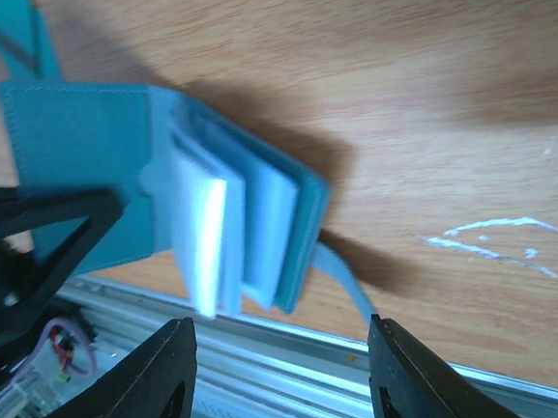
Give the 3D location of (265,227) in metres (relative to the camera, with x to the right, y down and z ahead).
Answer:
(-0.006, 0.008, 0.166)

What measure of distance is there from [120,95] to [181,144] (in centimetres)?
3.8

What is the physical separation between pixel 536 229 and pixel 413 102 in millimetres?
61

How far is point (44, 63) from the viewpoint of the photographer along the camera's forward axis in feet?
0.69

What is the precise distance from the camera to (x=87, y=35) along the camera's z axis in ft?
0.60

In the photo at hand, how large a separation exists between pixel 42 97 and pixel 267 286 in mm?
131

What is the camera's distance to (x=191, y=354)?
0.321 feet

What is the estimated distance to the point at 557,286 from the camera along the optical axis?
0.451ft

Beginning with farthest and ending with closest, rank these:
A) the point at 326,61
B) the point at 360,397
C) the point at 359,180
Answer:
the point at 360,397 > the point at 359,180 > the point at 326,61

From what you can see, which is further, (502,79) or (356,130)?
(356,130)

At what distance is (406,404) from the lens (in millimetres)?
72

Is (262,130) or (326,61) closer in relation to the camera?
(326,61)

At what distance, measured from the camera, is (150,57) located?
0.17m

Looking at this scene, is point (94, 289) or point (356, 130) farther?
point (94, 289)

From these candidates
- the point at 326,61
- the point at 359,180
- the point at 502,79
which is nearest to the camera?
the point at 502,79

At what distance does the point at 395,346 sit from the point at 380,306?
0.378 feet

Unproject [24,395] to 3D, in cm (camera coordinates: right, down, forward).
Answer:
(-44.9, 33.0, 67.0)

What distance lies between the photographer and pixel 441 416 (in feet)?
0.19

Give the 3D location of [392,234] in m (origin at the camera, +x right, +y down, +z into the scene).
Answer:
(0.048, 0.011, 0.161)

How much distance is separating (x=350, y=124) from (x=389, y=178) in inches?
1.02

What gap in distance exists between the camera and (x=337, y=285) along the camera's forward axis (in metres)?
0.20

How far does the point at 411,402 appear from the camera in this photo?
0.07 metres

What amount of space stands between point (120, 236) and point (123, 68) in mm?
87
